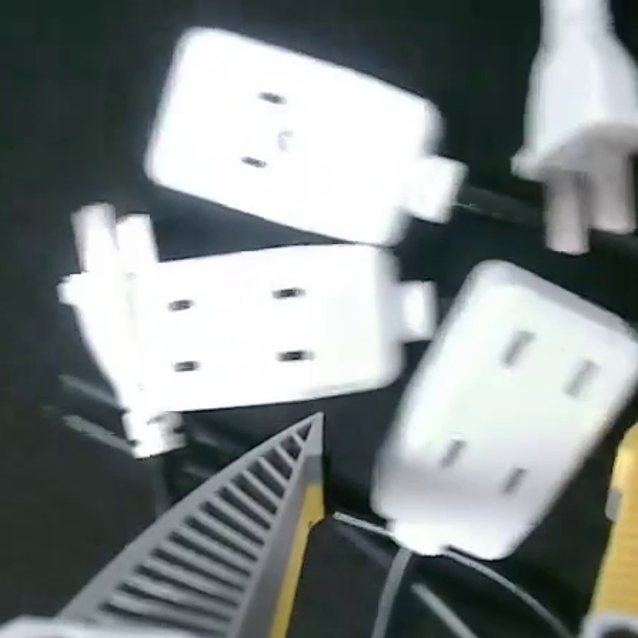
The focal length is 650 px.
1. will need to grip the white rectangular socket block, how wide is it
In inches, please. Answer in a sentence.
It's about 1.3 inches across.
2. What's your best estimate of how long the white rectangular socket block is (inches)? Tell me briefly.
Around 2.1 inches long.
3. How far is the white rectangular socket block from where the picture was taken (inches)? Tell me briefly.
4.2 inches from the camera.
